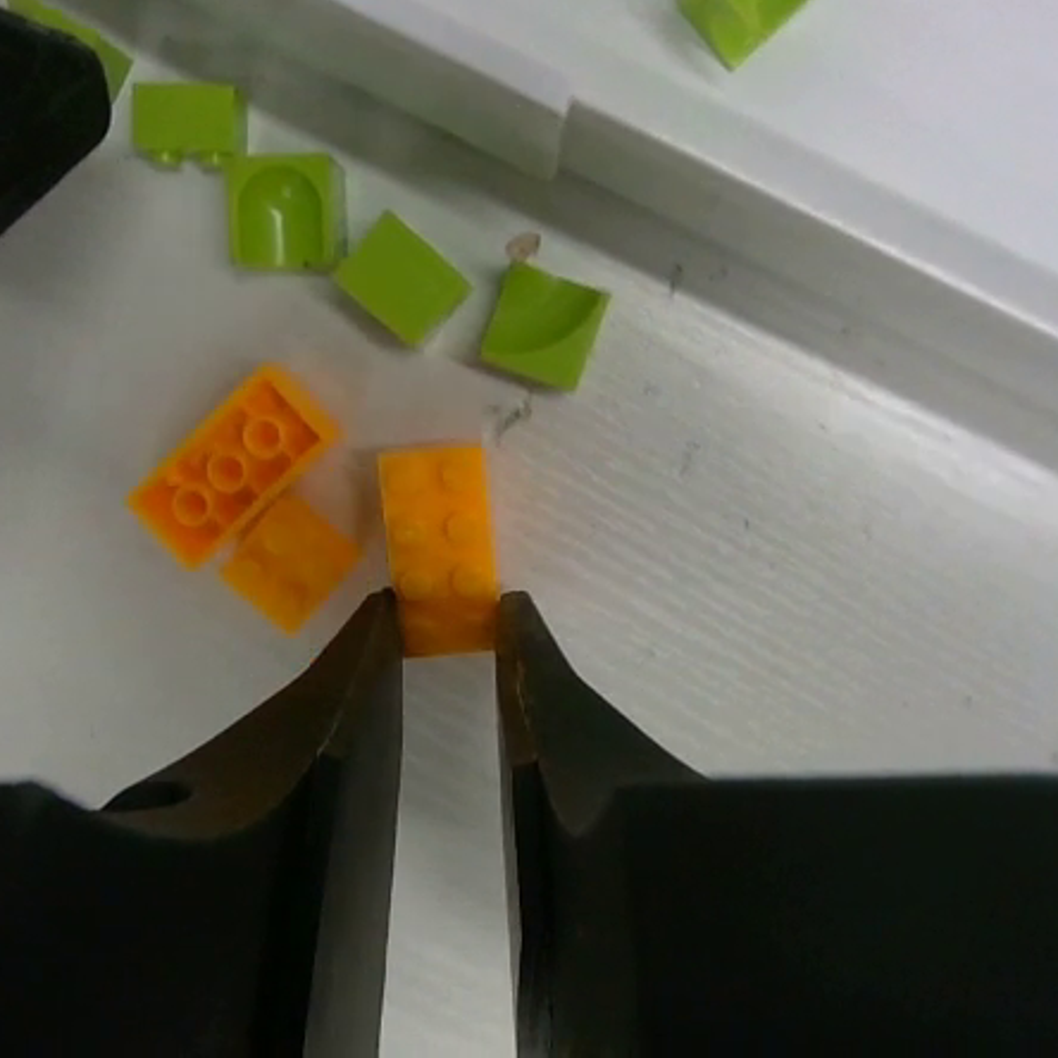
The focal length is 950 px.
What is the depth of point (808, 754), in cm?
15.9
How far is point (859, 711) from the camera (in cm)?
15.8
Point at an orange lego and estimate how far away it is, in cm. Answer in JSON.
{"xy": [260, 439], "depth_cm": 14.7}
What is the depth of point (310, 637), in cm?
16.0
